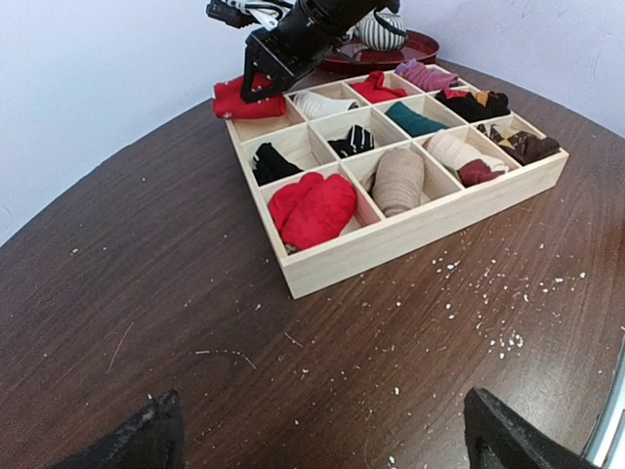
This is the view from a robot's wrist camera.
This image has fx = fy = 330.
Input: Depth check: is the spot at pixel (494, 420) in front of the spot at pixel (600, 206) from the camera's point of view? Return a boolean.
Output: True
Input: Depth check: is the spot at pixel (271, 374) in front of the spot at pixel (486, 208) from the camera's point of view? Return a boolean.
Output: True
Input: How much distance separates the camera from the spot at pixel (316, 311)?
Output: 265 mm
